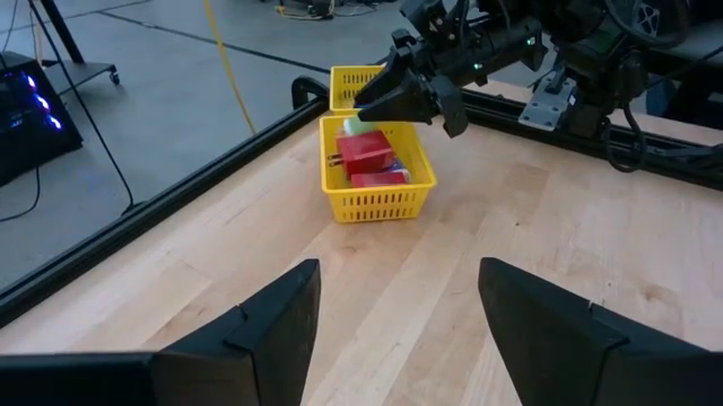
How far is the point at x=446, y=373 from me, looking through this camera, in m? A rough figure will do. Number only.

0.28

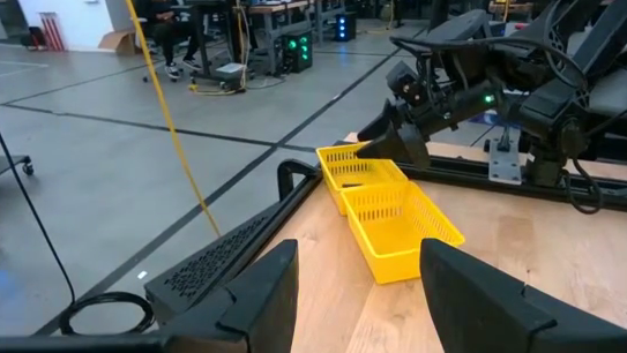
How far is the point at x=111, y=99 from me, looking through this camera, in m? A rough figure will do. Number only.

4.26

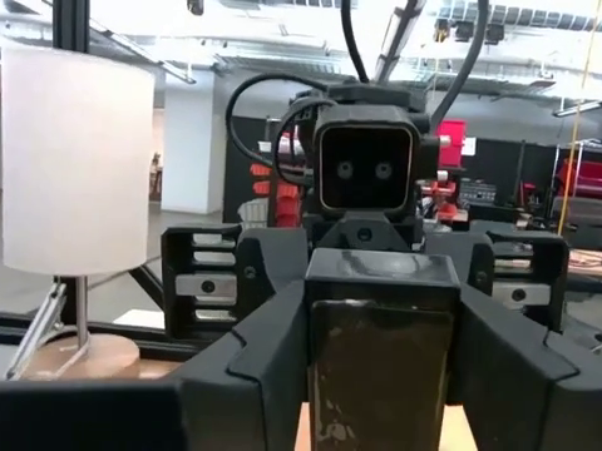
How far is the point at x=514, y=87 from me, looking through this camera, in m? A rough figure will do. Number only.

4.72

